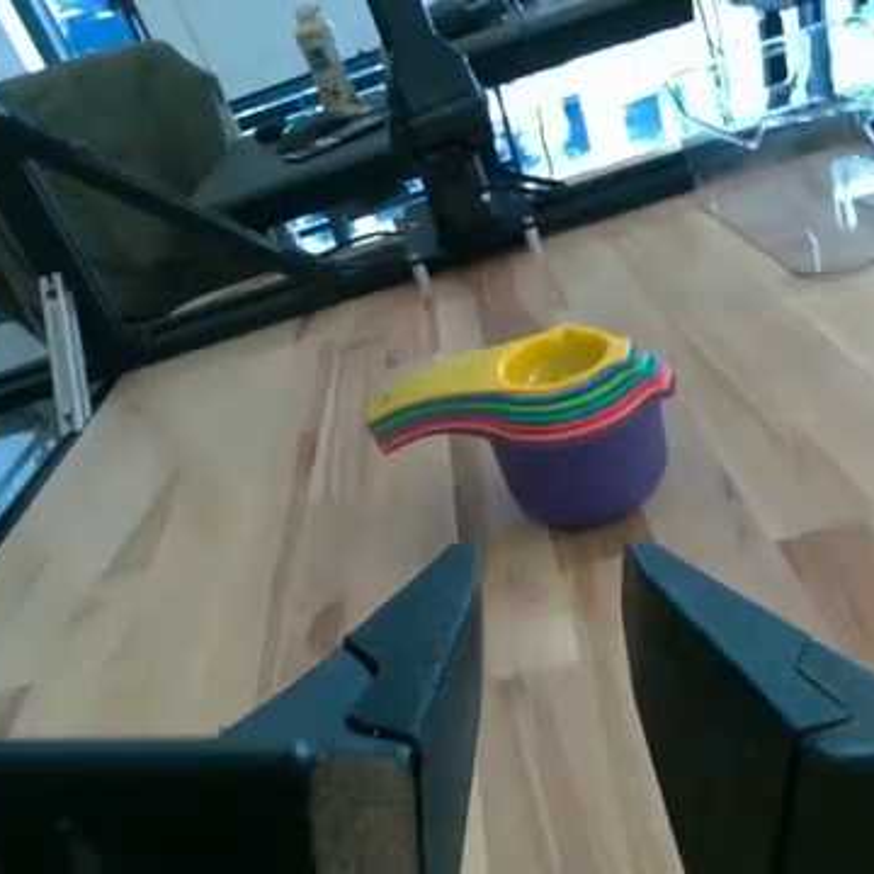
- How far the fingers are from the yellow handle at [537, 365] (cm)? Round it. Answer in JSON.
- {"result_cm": 27}
